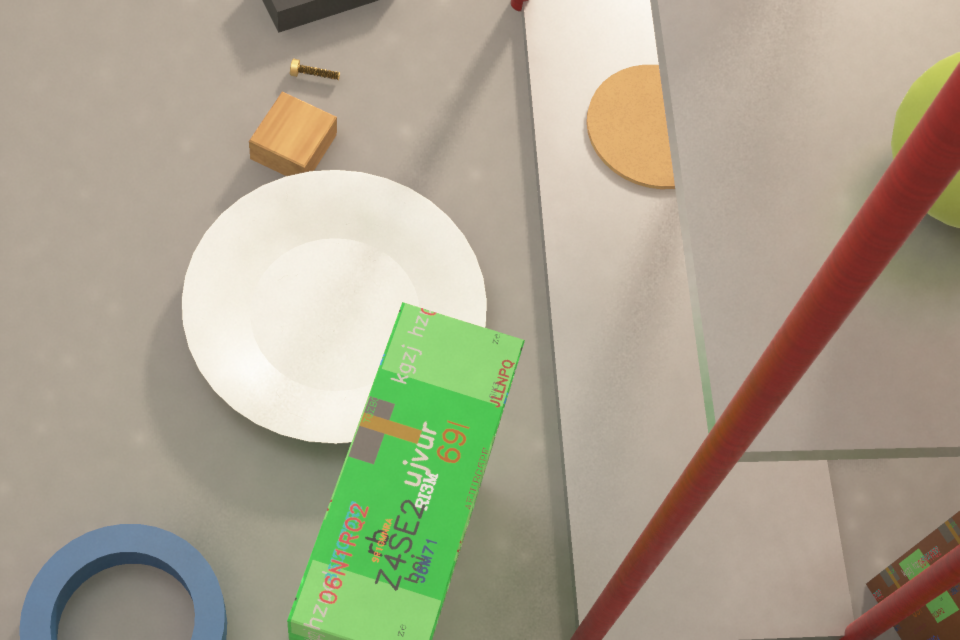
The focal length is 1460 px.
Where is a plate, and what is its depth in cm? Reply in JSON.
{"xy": [319, 295], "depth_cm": 89.7}
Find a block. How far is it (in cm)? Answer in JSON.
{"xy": [292, 136], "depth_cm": 92.1}
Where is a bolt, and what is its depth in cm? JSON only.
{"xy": [312, 71], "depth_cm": 96.2}
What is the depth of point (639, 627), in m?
0.820
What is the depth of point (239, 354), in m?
0.868
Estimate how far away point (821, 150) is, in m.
0.590
